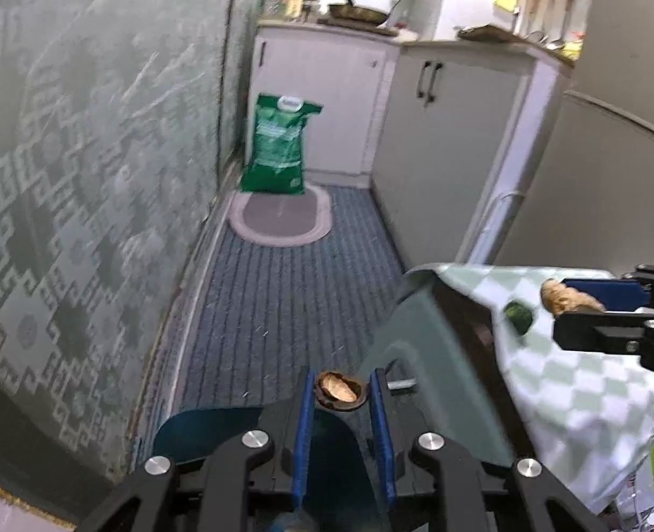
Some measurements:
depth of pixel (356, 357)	74.3 centimeters.
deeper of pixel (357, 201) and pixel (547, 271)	Pixel (357, 201).
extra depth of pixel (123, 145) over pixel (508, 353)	15.2 centimeters.
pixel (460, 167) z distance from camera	70.5 centimeters.
